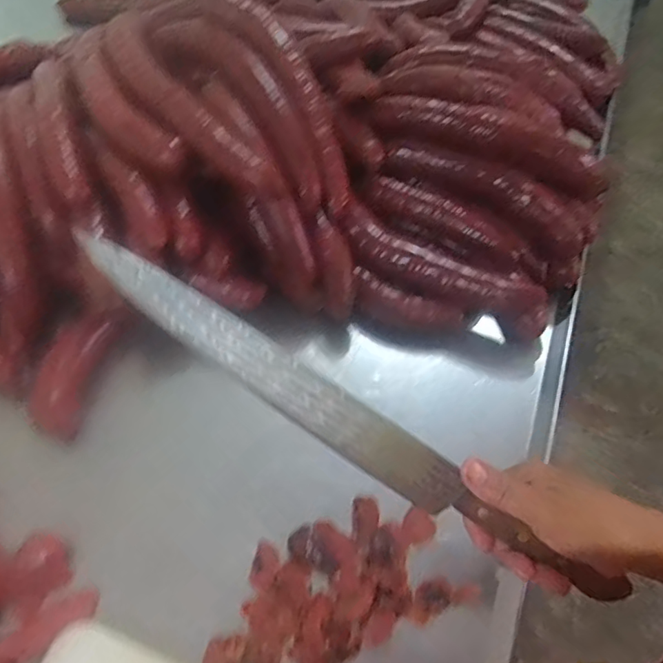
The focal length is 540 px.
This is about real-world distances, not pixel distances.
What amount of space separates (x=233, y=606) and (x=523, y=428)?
0.307 metres

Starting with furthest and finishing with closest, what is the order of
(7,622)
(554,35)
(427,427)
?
(554,35)
(427,427)
(7,622)

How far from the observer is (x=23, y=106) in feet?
1.881

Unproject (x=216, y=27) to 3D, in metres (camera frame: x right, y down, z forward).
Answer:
(-0.118, -0.312, 0.554)

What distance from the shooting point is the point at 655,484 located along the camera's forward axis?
52.60 inches

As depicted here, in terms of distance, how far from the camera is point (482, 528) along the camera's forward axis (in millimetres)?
353

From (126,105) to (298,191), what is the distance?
7.31 inches

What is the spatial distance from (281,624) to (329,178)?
1.305 ft

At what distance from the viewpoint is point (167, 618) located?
0.437 metres

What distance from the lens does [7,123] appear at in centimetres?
56.7

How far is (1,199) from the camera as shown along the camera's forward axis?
53.2cm

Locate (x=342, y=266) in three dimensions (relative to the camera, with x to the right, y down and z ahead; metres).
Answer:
(0.011, -0.065, 0.542)

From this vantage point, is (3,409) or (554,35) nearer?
(3,409)

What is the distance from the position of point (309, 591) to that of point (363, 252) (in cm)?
32.2

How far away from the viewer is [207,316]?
330 mm

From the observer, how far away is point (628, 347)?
1618 millimetres

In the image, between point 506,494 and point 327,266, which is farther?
point 327,266

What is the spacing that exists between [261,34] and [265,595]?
1.740 ft

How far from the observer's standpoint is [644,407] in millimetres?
1545

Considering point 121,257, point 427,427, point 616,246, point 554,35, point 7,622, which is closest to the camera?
point 121,257

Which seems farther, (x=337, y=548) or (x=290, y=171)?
(x=290, y=171)

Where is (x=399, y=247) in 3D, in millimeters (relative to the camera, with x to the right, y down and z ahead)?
(70, -87, 555)

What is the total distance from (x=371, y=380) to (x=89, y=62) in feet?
1.489
